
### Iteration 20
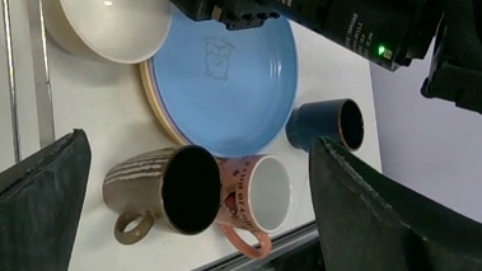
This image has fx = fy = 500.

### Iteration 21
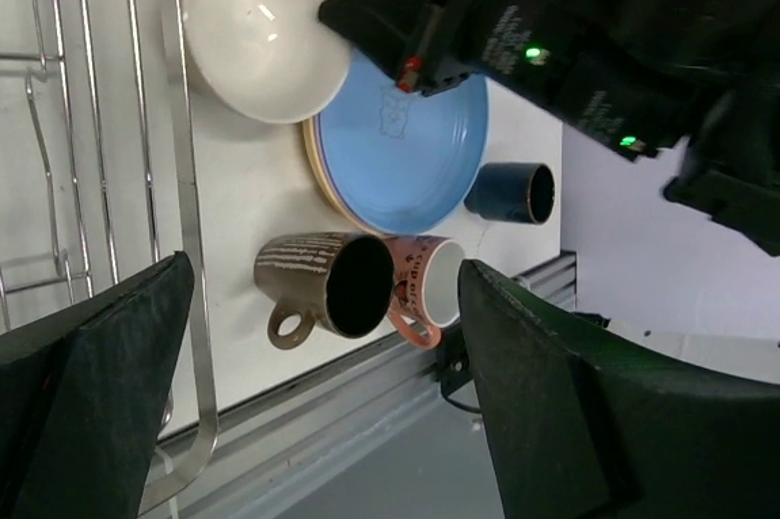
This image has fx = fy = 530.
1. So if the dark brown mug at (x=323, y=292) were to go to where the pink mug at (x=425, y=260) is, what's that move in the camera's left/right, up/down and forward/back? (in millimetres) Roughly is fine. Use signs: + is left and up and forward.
(-72, 10, 75)
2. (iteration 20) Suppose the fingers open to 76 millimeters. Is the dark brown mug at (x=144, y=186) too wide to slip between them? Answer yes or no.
No
